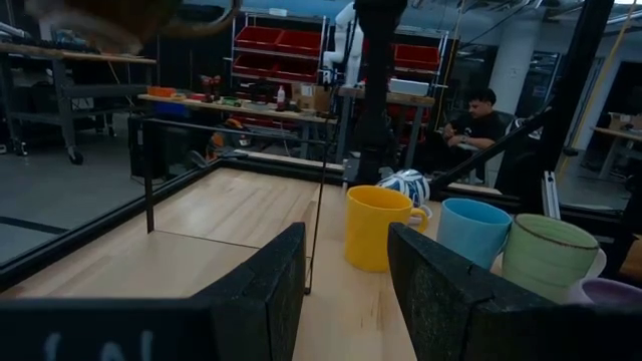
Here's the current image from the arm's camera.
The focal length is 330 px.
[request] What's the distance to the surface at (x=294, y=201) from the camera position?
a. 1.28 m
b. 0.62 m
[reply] b
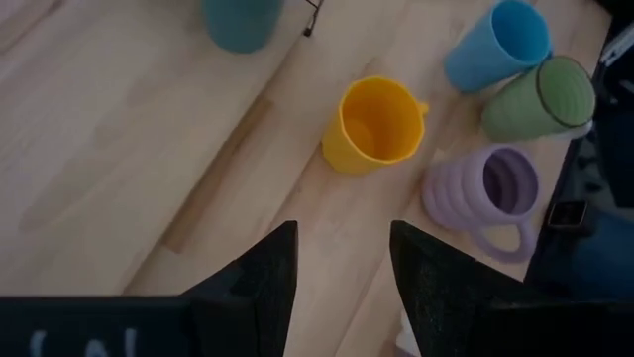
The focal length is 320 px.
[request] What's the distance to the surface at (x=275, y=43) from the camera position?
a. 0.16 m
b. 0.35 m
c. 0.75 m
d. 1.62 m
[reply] b
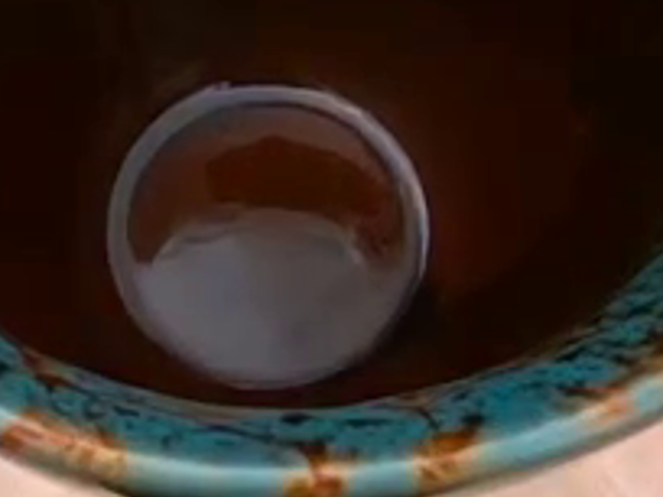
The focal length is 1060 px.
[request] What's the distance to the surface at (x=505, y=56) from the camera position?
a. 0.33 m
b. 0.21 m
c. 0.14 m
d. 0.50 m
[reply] c
